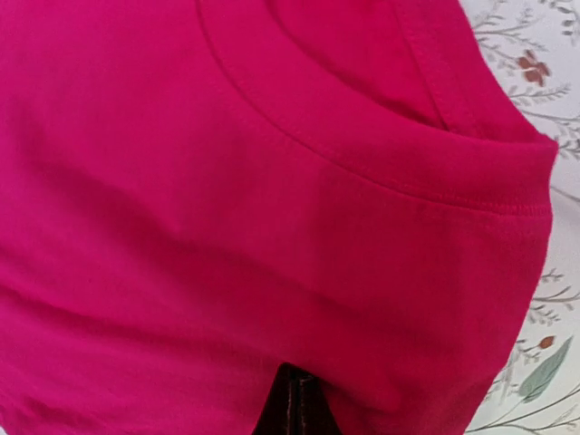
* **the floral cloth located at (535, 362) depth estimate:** 8.5 centimeters
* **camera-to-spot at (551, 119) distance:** 7.9 centimeters
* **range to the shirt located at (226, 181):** 9.0 centimeters
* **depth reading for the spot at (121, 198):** 9.2 centimeters
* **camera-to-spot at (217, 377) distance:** 9.4 centimeters
